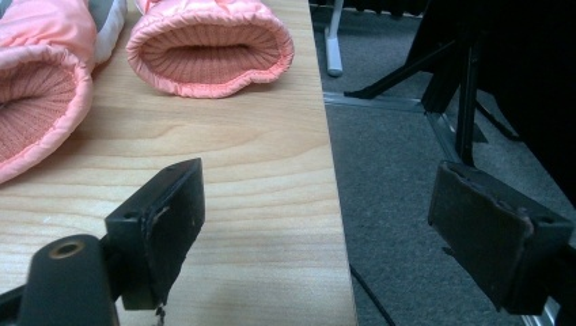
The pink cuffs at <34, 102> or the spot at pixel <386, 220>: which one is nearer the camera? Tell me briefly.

The pink cuffs at <34, 102> is closer to the camera.

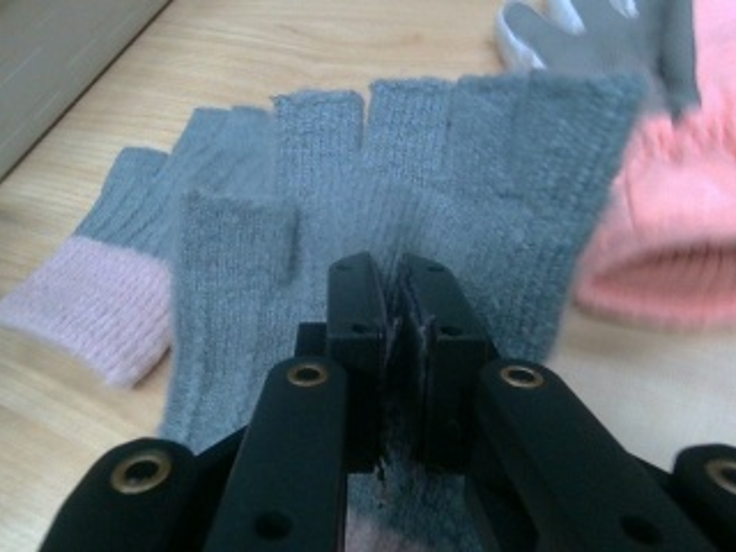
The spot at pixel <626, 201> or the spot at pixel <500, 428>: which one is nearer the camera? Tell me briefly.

The spot at pixel <500, 428> is closer to the camera.

